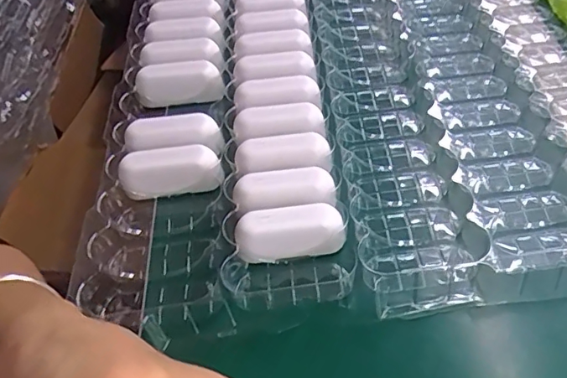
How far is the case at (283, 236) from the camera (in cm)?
29.4
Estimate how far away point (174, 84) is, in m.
0.367
